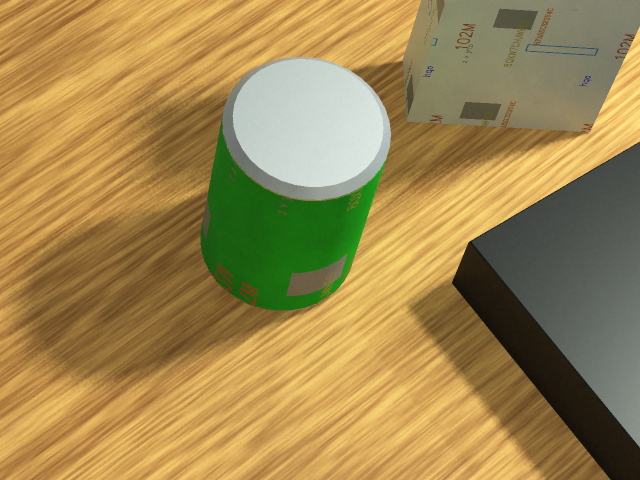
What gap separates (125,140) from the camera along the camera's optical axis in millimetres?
1018

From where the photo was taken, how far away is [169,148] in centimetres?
101.9

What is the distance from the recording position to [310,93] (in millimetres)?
913

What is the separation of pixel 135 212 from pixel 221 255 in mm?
61

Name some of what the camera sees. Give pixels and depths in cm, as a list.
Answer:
- can (292, 182): 88.9 cm

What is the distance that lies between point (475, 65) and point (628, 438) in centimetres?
19.8

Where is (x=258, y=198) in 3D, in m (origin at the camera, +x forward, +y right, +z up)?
(0.900, -0.026, 0.018)

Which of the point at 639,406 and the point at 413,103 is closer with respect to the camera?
the point at 639,406

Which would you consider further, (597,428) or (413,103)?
(413,103)

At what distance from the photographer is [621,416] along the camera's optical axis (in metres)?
0.934

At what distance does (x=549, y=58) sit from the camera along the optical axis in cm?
100.1

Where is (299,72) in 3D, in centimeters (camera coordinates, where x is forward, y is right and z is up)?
(91.8, -0.9, 7.4)

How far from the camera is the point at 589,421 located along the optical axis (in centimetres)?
95.3

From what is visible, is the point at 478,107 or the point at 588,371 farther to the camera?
the point at 478,107

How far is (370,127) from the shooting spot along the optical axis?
90.9cm

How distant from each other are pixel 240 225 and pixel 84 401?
10.8cm

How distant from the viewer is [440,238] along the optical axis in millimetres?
1016
